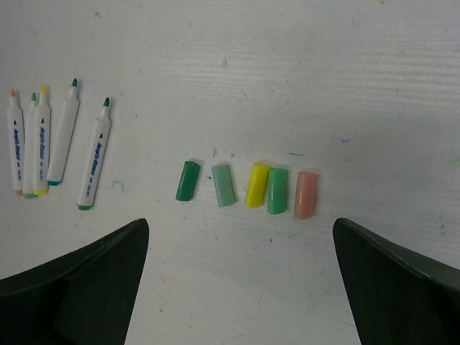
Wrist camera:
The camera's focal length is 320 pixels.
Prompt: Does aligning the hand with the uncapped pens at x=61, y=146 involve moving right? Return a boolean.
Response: false

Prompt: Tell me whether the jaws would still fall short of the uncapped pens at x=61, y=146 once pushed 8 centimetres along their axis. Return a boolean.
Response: true

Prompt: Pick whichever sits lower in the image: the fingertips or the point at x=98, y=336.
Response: the point at x=98, y=336

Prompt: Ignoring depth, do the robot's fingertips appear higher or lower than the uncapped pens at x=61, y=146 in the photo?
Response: lower

